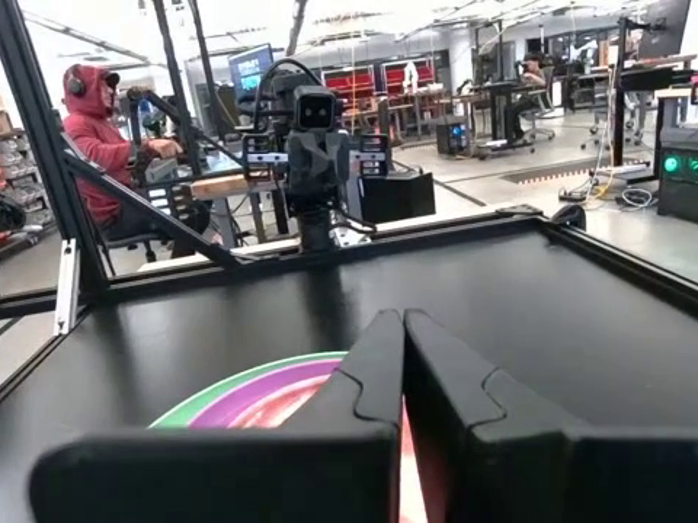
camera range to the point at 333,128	2.0 ft.
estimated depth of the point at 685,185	11.6 ft.
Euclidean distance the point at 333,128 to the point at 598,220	12.2 ft.
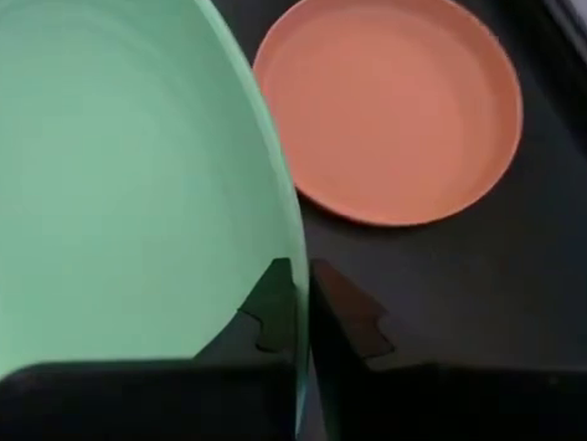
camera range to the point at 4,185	0.5 ft.
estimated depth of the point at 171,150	0.4 ft.
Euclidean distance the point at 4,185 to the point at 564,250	1.1 ft.
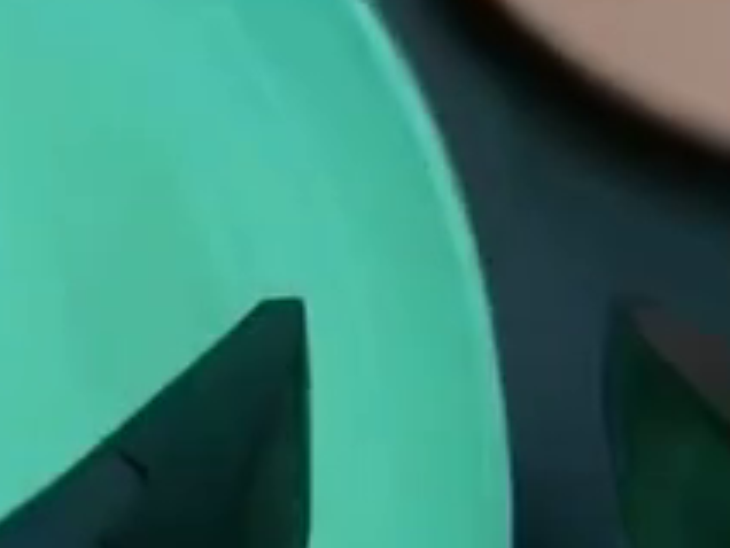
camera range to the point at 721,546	0.3 ft.
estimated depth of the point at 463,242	0.6 ft.
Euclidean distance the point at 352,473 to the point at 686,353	0.3 ft.
